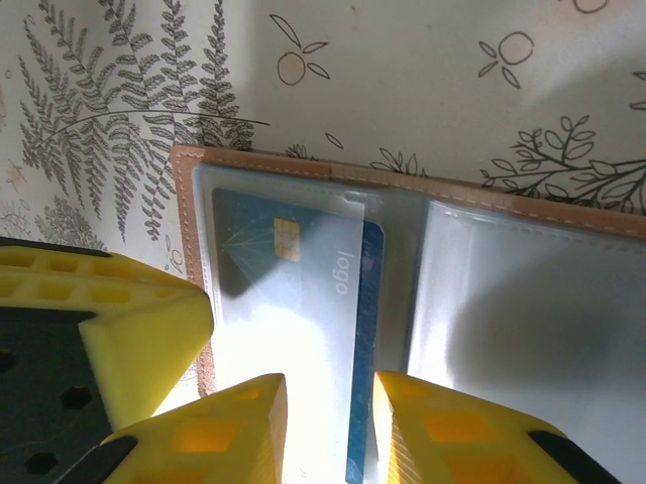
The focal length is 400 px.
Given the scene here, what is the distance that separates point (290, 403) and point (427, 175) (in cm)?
8.9

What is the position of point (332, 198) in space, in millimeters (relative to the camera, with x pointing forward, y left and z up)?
(97, -2, 11)

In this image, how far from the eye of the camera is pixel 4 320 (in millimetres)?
78

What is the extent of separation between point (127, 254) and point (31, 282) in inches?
3.10

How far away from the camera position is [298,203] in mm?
103

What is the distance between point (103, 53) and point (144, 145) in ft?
0.114

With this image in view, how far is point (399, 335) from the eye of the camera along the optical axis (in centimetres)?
10.1

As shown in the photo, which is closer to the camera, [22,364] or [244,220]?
[22,364]

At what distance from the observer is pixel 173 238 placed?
15.0 cm

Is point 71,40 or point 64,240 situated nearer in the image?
point 71,40

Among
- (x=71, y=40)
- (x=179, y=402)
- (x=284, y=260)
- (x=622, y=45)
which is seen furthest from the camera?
(x=179, y=402)

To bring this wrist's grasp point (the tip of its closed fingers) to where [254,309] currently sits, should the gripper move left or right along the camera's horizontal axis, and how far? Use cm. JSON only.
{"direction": "left", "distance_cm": 2.4}

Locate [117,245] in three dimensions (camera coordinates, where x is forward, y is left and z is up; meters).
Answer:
(0.175, 0.093, -0.002)

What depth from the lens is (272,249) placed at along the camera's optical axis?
111 millimetres

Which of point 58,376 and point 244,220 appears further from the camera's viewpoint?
point 244,220

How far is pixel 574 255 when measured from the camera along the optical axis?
2.99 inches

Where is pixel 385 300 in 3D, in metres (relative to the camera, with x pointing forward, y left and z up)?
(0.099, -0.015, -0.015)

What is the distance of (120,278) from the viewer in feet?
0.362

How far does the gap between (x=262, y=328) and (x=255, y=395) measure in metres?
0.048

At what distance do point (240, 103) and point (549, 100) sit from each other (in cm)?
7.8

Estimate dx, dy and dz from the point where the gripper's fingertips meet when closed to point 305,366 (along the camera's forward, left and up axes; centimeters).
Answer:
(2.8, 0.8, -0.3)

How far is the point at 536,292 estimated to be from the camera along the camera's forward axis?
8.2cm

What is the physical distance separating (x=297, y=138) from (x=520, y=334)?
0.236 ft

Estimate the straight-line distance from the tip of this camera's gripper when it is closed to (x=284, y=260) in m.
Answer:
0.037

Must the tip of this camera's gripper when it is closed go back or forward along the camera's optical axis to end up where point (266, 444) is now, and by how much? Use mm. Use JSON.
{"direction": "back", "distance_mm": 26}

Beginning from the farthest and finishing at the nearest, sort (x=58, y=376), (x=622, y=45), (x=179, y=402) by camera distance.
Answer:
(x=179, y=402) > (x=58, y=376) > (x=622, y=45)

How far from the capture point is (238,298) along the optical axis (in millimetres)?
127
